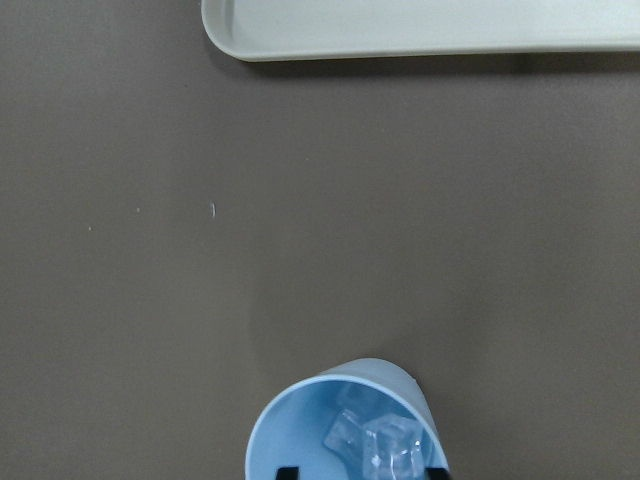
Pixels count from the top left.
[INFO] the spot at pixel <10, 441> depth estimate: 0.31m
[INFO] the spot at pixel <462, 365> depth estimate: 0.24m
[INFO] the spot at pixel <599, 182> depth estimate: 0.23m
